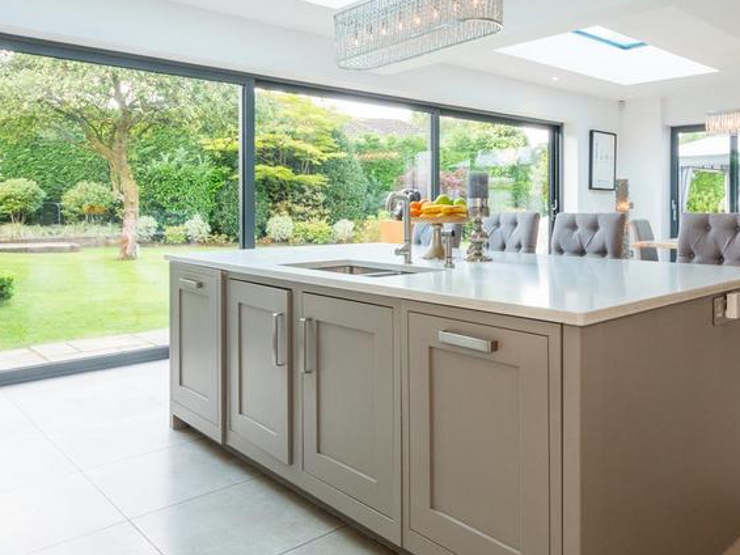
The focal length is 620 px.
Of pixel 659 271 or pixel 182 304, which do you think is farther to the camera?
pixel 182 304

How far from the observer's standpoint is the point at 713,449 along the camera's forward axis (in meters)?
1.72

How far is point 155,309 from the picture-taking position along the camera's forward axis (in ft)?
15.7

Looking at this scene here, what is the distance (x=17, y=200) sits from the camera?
419 centimetres

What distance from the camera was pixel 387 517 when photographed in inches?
73.4

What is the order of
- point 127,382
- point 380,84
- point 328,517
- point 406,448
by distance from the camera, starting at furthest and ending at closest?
point 380,84 → point 127,382 → point 328,517 → point 406,448

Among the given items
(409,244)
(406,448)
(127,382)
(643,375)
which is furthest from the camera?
(127,382)

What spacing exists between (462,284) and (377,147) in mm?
4192

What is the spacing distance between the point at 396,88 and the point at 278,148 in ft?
4.09

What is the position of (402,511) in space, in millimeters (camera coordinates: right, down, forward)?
(103, 669, 1801)

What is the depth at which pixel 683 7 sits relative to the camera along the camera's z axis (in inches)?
144

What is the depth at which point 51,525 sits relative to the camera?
7.55 feet

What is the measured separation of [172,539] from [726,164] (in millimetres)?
7600

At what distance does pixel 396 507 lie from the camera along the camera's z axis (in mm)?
1824

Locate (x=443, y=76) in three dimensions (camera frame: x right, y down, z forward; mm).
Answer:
(725, -1922, 5905)

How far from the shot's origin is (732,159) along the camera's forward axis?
23.7 ft

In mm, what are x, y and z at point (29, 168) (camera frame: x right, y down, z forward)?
(-2059, -679, 4217)

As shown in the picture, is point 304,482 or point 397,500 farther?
point 304,482

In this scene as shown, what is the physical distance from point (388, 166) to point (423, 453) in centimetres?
446

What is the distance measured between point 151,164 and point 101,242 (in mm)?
636

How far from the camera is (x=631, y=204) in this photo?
7.92 m

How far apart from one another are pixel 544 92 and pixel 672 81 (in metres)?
1.47

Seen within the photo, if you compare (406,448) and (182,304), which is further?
(182,304)
